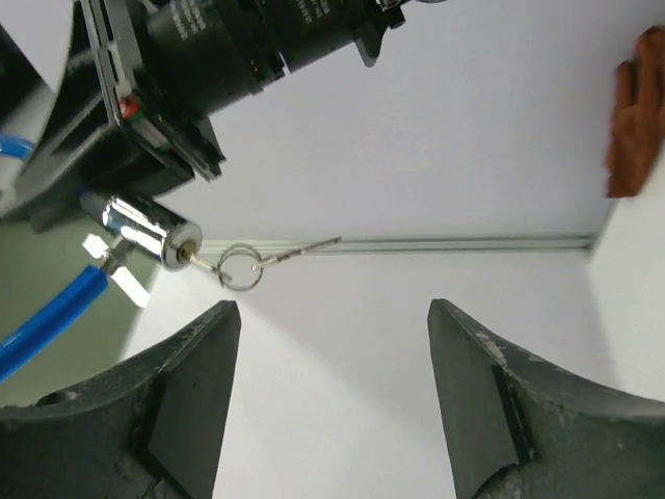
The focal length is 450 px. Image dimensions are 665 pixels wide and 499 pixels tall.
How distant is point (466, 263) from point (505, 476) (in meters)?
0.89

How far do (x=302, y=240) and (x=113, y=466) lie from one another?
95.8cm

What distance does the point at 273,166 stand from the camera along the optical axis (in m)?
0.85

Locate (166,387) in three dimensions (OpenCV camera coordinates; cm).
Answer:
(-3.1, 2.6, 8.4)

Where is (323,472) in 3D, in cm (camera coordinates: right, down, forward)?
(-1.4, 36.6, 73.4)

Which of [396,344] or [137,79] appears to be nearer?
[137,79]

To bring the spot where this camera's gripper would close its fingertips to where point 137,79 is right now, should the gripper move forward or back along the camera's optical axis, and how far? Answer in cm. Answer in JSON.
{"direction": "forward", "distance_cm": 5.2}

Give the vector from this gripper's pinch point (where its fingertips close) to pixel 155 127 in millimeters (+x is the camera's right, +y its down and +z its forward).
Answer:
(-84, -76, 63)

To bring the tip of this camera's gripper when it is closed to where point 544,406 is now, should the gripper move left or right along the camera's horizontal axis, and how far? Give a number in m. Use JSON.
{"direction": "right", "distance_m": 0.031}

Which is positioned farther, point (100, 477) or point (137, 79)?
point (137, 79)

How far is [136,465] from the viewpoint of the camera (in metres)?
0.07

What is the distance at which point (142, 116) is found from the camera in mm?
205

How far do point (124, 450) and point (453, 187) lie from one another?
0.82m

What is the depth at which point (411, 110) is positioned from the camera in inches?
28.34

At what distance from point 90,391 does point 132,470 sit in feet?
0.05

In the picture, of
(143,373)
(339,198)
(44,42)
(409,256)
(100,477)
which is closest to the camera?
(100,477)

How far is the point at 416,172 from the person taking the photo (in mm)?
821

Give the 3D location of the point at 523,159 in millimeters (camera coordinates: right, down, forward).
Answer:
(329, -155, 767)

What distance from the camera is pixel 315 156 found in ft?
2.69

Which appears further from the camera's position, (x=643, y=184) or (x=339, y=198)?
(x=339, y=198)

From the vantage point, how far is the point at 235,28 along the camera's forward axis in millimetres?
216

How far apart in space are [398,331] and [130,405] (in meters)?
0.82

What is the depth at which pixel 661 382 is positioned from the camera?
57.5 cm

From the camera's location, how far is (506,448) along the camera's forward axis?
0.259ft

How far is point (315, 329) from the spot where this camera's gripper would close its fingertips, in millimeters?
762

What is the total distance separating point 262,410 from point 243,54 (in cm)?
71.4

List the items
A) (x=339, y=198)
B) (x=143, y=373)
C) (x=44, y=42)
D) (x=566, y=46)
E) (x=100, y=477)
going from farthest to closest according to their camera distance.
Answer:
(x=339, y=198) → (x=44, y=42) → (x=566, y=46) → (x=143, y=373) → (x=100, y=477)
